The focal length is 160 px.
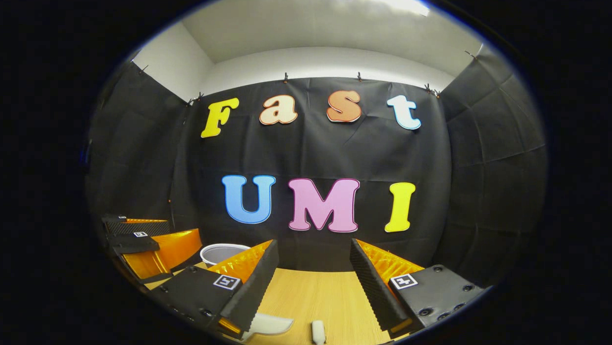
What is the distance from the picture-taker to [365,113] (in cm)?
75.6

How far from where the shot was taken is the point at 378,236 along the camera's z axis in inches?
26.91

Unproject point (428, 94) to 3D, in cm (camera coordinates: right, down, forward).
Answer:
(84.6, -62.6, 70.5)

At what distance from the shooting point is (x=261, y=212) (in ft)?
2.54

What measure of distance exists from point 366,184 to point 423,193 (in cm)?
34.5

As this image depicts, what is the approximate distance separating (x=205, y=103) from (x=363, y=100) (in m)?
1.12

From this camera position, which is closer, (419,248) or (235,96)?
(419,248)

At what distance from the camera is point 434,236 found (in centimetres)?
62.1

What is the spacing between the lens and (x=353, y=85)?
78.6 centimetres

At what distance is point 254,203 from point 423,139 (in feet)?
3.36

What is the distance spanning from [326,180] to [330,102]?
0.49 m

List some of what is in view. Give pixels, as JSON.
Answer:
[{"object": "dustpan", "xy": [267, 325]}]

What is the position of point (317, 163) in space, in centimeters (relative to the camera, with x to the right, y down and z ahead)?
(5.6, -5.1, 76.0)

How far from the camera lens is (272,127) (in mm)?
814

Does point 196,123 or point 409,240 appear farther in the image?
point 196,123

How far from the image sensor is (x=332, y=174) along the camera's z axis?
29.31 inches

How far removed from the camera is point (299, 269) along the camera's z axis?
2.376ft

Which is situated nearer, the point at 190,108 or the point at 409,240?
the point at 409,240
